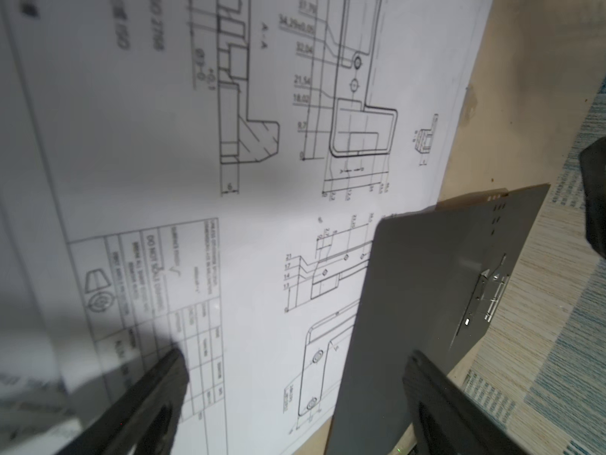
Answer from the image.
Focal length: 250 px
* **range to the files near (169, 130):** 6.9 cm.
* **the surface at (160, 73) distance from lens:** 6.4 cm.
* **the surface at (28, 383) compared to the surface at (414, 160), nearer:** The surface at (28, 383).
